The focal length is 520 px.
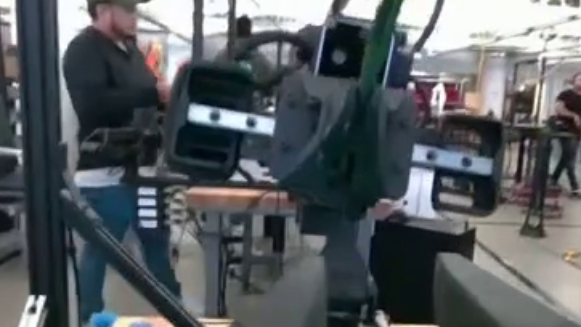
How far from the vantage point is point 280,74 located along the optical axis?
0.29 metres

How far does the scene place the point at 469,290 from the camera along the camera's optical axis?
0.268 ft

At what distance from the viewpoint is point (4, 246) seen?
3600mm

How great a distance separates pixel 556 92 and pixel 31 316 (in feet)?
16.96

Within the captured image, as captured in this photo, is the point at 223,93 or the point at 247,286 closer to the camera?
the point at 223,93

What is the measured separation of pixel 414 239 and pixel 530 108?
300.2 cm

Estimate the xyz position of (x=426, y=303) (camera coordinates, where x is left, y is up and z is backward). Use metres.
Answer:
(-0.695, -0.717, -2.571)

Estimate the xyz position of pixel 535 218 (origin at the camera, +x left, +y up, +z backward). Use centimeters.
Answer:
(-232.5, -52.2, -474.0)

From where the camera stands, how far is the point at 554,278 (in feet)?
11.45

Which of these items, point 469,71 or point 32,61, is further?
point 469,71

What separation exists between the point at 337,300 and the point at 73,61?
1711mm

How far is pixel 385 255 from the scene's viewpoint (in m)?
2.60

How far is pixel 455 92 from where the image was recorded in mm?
4975

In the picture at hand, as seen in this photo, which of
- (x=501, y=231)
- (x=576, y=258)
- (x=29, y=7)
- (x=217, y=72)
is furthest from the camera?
(x=501, y=231)

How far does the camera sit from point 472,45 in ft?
16.11

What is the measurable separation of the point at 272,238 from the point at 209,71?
2.88m

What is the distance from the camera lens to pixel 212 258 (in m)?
1.91

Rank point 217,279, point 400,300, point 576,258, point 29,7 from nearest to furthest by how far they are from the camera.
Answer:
point 29,7 → point 217,279 → point 400,300 → point 576,258

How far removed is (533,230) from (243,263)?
9.730ft

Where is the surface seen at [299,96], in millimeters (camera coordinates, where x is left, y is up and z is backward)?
(-5, 35, -275)

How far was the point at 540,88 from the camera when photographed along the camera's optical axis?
4786 millimetres

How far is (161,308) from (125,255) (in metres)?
0.08

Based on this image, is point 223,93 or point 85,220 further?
point 85,220
